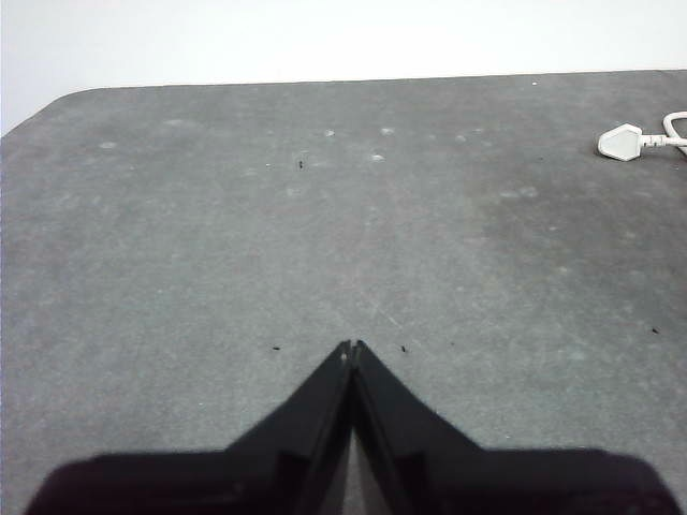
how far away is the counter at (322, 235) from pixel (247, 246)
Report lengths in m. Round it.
0.06
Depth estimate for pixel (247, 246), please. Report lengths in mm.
355
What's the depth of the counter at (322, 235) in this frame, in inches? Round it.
14
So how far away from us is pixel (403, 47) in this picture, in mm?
676
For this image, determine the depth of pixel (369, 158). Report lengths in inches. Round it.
19
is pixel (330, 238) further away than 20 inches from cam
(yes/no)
No.
